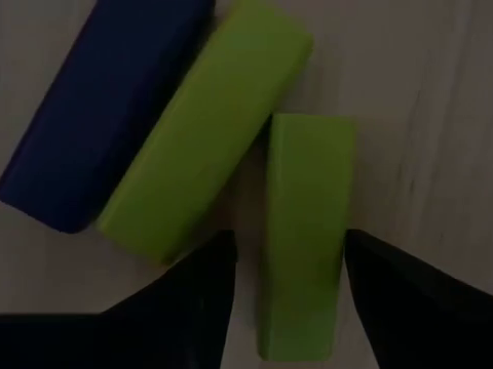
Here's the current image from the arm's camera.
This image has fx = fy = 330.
The lime block located at x=306, y=226 stays where it is. Does the purple block located at x=99, y=107 need to be moved left or right to reach it? Answer: Right.
Which way in the image, up or down, should the robot move the lime block located at x=306, y=226 to put it at the purple block located at x=99, y=107? Answer: Up.
